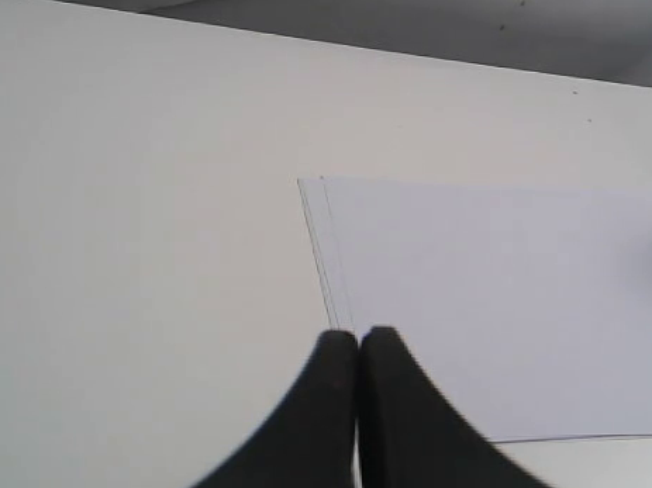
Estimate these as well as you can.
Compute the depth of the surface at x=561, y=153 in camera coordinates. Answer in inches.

Approximately 22.9 inches.

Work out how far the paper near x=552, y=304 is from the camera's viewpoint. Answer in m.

Approximately 0.433 meters.

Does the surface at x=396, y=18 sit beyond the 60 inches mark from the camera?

No.

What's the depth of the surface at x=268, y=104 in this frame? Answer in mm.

Approximately 555 millimeters.

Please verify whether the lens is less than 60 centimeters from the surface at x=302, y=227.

Yes.

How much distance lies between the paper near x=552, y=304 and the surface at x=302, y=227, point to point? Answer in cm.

Approximately 16.6 centimeters.

